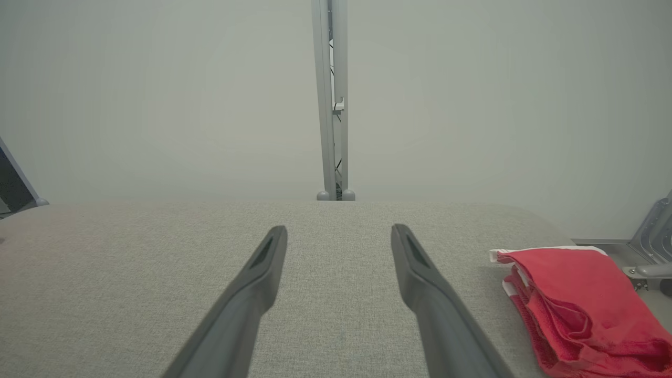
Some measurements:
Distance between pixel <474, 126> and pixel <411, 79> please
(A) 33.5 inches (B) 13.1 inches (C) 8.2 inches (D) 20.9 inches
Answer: (C) 8.2 inches
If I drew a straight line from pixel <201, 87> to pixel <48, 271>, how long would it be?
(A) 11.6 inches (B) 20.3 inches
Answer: (B) 20.3 inches
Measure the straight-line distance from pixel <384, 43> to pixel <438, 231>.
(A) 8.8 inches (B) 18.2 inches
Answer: (B) 18.2 inches
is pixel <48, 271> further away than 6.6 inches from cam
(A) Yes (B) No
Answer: (A) Yes
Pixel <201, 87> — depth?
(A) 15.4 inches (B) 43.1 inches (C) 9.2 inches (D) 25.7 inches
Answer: (D) 25.7 inches
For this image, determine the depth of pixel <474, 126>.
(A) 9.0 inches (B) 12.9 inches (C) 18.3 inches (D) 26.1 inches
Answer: (D) 26.1 inches
